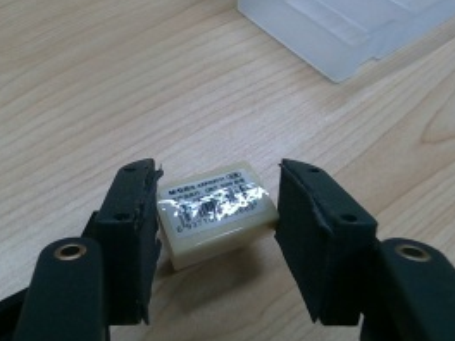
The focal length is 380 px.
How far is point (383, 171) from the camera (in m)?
0.139
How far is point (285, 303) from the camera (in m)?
0.112
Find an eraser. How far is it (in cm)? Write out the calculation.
Position in the image: (218, 212)
Opposite edges: (165, 229), (267, 197)
Span in pixels = √((267 − 165)² + (229 − 197)²) = 107 px
True span ≈ 2.8 cm
Depth = focal length × true span ÷ span in pixels = 380 × 2.8 ÷ 107 = 9.9 cm
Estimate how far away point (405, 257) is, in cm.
6.6
